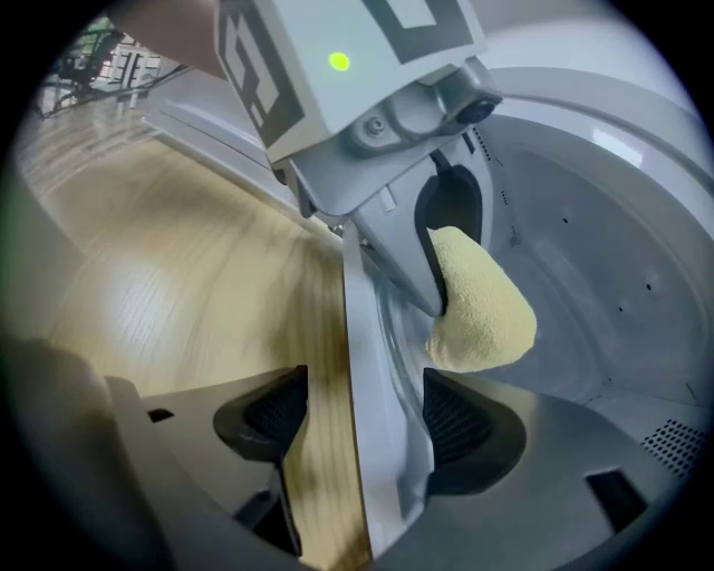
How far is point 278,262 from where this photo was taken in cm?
15.0

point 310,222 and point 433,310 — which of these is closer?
point 433,310

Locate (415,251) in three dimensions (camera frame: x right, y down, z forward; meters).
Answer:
(0.034, -0.020, 0.098)

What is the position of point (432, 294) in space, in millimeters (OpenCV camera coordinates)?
(51, 7, 112)

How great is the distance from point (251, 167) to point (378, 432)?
0.271m

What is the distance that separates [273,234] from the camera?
16.5 centimetres

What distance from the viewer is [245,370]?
0.278 feet

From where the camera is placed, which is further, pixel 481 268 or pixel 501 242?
pixel 501 242

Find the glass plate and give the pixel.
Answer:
(403,374)

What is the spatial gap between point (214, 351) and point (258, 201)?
17.5 cm

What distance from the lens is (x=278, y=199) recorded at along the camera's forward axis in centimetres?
18.4

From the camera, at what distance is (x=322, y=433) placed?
8.9cm

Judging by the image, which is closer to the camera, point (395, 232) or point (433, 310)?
point (395, 232)

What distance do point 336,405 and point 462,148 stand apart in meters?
0.204

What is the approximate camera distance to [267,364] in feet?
0.315

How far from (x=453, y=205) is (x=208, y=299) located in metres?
0.192

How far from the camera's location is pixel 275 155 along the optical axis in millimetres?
64

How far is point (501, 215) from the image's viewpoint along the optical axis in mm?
210
